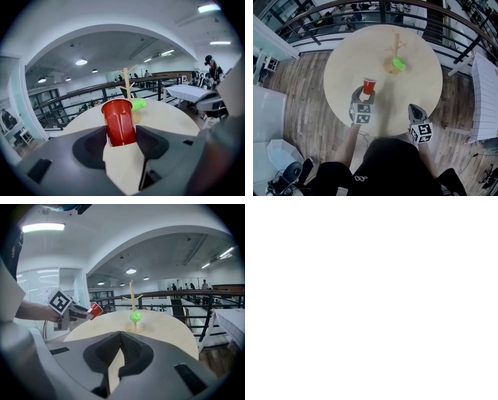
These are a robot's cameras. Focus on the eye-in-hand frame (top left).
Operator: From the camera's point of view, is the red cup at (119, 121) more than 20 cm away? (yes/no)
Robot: no
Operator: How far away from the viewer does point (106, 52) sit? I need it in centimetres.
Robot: Its depth is about 353.7 cm.
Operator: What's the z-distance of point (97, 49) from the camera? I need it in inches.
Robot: Its depth is about 115.3 in.
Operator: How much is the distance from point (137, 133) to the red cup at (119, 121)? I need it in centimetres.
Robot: Straight line: 3.7 cm.
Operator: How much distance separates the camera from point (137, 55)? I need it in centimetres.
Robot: Estimated at 482.7 cm.
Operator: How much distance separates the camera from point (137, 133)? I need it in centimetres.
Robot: It's 8.6 cm away.
